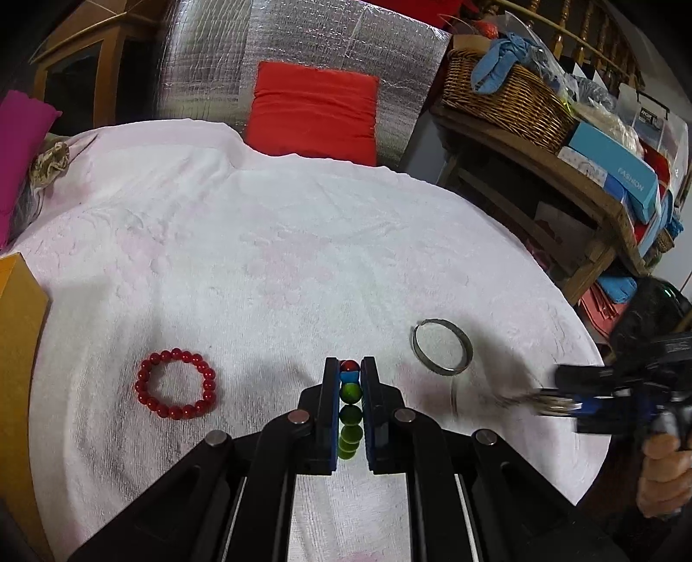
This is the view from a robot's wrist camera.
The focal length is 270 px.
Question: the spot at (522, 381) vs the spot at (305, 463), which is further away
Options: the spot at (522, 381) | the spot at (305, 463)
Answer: the spot at (522, 381)

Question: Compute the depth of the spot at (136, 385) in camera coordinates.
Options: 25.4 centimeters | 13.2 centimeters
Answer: 13.2 centimeters

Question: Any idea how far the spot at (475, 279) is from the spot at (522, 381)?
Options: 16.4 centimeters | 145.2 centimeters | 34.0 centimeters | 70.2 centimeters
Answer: 16.4 centimeters

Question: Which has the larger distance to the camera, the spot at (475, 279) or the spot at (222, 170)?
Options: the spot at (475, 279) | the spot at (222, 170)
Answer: the spot at (222, 170)

